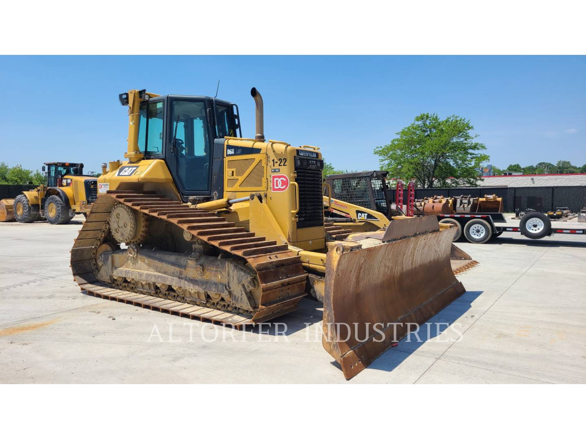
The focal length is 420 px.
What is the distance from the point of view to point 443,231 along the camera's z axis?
6.45 metres

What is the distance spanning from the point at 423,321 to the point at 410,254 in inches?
33.9

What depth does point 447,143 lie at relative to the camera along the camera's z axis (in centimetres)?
3269

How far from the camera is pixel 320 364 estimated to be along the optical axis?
402 cm

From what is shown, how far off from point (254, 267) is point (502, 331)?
3.07m

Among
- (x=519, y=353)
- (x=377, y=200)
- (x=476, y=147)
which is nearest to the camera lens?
(x=519, y=353)

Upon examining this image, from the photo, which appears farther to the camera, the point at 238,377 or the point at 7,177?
the point at 7,177

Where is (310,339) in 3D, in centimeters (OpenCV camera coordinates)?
(19, 134, 472)

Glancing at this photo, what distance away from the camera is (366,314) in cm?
445

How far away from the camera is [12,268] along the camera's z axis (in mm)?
9086

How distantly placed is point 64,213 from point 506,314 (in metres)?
20.9

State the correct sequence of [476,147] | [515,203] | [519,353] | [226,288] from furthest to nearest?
[476,147], [515,203], [226,288], [519,353]

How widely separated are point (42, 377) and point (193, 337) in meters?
1.52

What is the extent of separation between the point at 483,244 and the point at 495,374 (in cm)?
1166

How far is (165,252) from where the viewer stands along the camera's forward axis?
6270 millimetres

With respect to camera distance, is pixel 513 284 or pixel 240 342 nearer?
pixel 240 342

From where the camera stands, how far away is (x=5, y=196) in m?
32.2

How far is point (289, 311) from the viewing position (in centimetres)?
532

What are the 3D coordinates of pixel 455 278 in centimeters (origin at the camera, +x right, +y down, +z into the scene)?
(267, 98, 696)

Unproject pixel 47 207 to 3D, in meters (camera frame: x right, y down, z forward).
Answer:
(-12.46, -0.63, 21.42)

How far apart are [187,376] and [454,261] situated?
7882 mm

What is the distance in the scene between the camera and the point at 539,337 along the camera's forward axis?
486 centimetres
